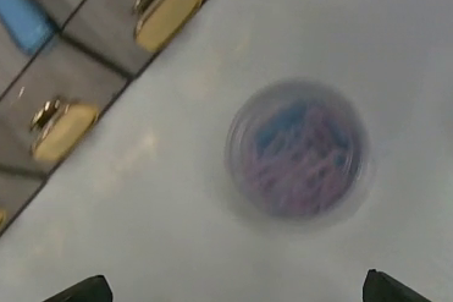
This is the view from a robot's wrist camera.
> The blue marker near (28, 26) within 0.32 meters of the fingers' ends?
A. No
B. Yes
B.
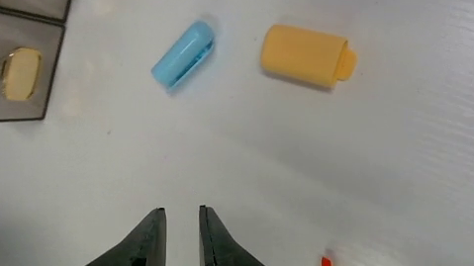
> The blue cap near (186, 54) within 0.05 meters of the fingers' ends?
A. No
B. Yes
A.
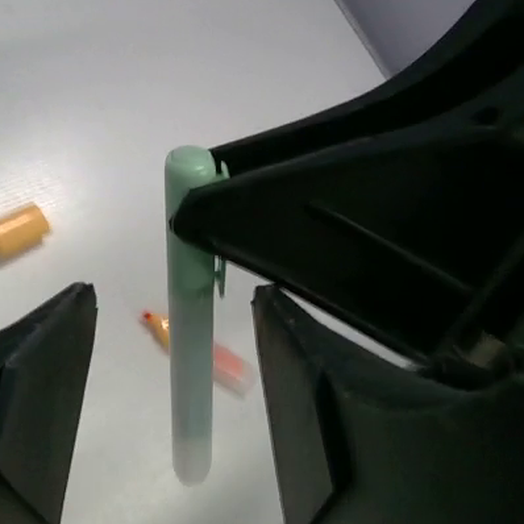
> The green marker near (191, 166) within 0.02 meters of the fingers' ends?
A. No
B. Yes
A.
